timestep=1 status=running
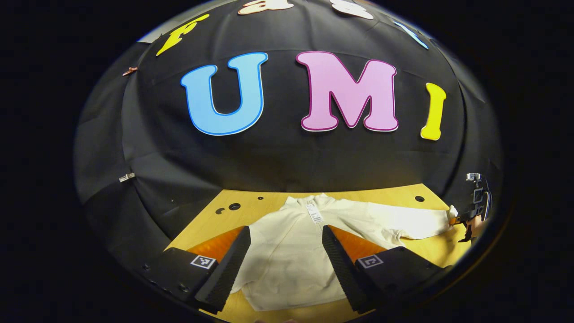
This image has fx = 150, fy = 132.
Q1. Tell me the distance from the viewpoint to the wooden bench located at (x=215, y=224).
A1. Roughly 442 millimeters.

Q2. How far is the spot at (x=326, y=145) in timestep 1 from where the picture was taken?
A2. Close to 475 millimeters.

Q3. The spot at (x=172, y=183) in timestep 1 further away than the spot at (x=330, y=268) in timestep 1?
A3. Yes

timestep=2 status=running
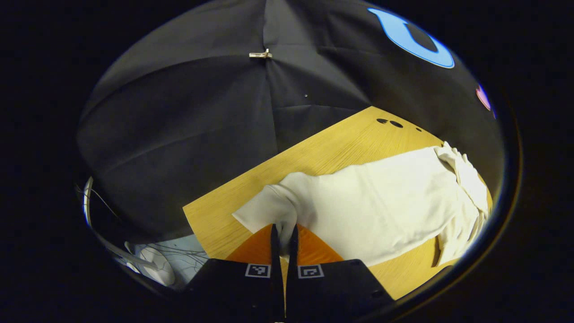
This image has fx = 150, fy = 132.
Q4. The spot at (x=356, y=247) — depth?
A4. Somewhere near 124 millimeters.

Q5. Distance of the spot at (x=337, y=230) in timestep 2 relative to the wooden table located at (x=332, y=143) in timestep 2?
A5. Just about 198 millimeters.

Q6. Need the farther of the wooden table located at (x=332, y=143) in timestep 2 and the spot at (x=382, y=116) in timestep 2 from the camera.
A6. That would be the spot at (x=382, y=116) in timestep 2.

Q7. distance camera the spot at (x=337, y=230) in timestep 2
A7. Its depth is about 145 millimeters.

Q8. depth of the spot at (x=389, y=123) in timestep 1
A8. Maybe 397 millimeters.

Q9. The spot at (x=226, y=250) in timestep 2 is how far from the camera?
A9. That's 128 millimeters.

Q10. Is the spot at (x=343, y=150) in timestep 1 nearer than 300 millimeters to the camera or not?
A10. No

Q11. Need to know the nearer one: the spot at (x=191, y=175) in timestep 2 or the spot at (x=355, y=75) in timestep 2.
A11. The spot at (x=355, y=75) in timestep 2.

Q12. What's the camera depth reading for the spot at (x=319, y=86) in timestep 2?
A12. About 514 millimeters.

